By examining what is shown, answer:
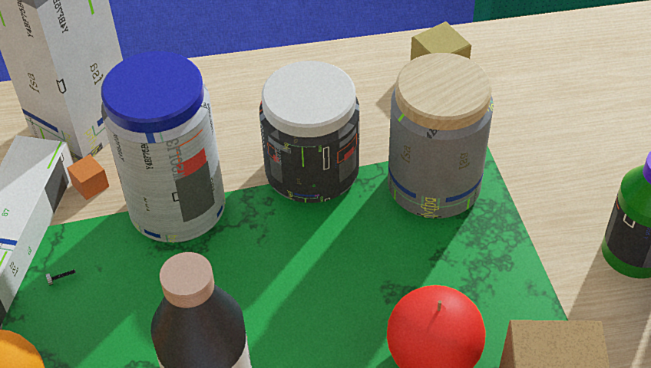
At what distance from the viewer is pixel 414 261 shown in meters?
0.797

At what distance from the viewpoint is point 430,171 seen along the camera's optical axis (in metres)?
0.774

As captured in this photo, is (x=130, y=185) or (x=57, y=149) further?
(x=57, y=149)

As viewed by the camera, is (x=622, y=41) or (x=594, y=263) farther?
(x=622, y=41)

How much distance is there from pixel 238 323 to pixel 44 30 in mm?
297

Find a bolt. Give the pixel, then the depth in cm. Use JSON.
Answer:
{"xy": [58, 276], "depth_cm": 78.8}

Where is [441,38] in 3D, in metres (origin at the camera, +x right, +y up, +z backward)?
(0.106, 0.133, -0.912)

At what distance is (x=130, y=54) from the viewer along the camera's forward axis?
235.1cm

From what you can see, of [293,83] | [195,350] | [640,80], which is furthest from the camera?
[640,80]

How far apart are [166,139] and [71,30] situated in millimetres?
139

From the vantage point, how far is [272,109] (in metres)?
0.776

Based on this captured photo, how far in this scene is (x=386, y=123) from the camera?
0.899m

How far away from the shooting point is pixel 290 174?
808 mm

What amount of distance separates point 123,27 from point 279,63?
154.7 centimetres

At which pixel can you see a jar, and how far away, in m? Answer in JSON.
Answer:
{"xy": [310, 131], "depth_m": 0.769}

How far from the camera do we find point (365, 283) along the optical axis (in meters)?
0.785

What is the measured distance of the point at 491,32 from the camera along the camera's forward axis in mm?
974

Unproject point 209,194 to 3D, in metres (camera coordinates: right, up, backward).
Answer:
(-0.091, -0.008, -0.788)

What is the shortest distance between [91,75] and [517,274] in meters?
0.383
